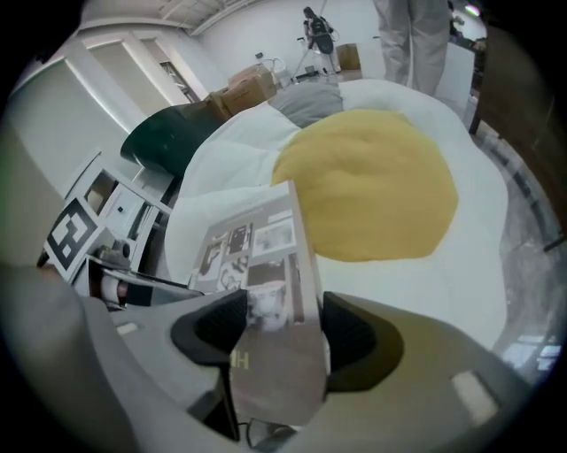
1. How far does the camera sit from the book?
116 mm
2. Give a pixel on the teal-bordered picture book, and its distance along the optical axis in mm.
teal-bordered picture book not found
3. Locate a yellow cushion with one point.
(x=373, y=186)
